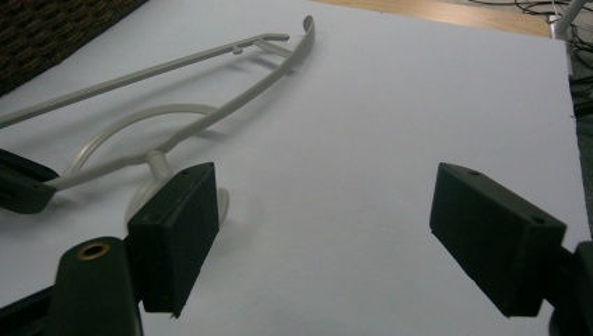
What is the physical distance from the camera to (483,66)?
1.029ft

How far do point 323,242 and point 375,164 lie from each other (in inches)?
3.11

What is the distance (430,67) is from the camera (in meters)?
0.314

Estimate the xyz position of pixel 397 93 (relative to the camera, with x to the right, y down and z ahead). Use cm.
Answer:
(9.8, -7.2, 29.2)

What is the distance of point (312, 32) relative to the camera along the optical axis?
34.7 centimetres

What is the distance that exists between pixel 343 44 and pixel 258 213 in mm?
225

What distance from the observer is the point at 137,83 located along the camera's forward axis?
0.312 meters

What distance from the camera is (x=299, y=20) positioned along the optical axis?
1.223ft

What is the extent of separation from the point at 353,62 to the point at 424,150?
128 mm

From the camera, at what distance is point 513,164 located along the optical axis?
0.241m

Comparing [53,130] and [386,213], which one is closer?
[386,213]

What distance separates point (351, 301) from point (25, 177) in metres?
0.233

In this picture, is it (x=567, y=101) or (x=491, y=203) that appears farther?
(x=567, y=101)

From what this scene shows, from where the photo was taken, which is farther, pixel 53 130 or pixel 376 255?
pixel 53 130

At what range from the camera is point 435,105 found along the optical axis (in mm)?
281

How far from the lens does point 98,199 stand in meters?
0.229

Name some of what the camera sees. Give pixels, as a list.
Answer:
- hanger [204, 56]

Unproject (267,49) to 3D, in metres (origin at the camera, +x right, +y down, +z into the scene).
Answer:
(-0.031, -0.130, 0.335)
